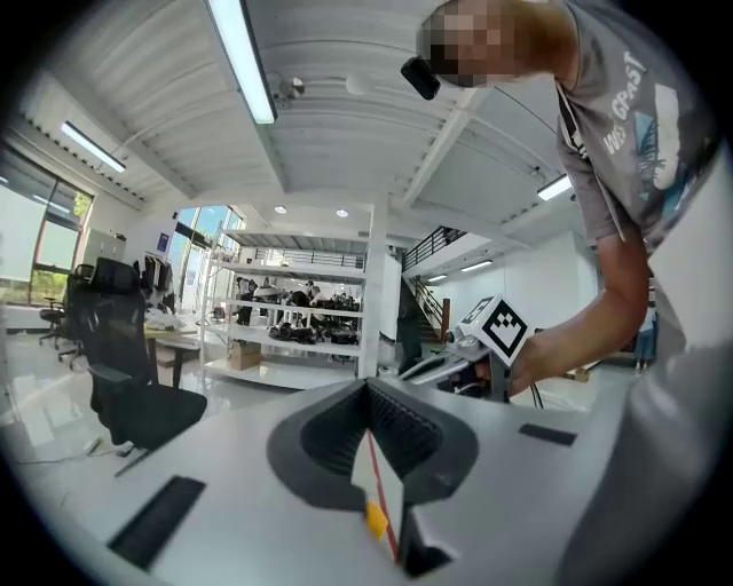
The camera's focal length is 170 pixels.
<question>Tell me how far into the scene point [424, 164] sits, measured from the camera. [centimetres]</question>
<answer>178.9cm.</answer>
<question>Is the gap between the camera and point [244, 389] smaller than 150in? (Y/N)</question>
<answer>Y.</answer>
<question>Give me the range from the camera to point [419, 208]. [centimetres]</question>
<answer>269.4cm.</answer>
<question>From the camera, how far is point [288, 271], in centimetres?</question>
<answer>188.6cm.</answer>
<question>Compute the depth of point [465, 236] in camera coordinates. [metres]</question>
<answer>4.341m.</answer>
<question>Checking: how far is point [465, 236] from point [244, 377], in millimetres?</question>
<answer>5625mm.</answer>
